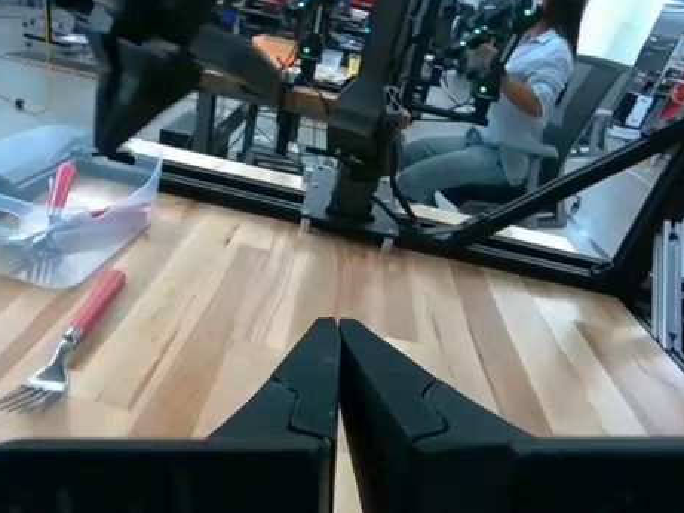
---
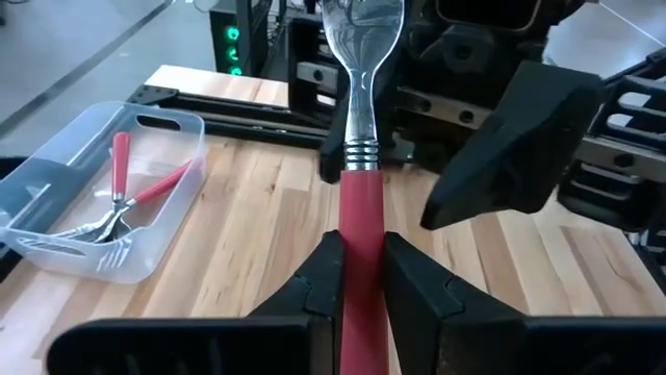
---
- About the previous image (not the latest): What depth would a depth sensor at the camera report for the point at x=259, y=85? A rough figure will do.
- The depth is 286mm.
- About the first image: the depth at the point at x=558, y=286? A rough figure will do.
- Roughly 633mm.
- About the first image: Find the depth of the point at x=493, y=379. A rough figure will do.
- The depth is 431mm.
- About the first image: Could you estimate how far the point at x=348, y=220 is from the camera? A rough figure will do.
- About 613mm from the camera.
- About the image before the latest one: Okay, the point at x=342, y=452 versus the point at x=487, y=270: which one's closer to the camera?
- The point at x=342, y=452 is closest.
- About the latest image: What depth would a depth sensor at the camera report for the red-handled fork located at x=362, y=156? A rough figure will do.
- It's about 98mm away.
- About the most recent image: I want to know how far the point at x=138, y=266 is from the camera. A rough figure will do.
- Estimated at 327mm.
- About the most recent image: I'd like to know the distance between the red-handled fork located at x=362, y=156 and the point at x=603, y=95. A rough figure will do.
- The distance is about 89mm.
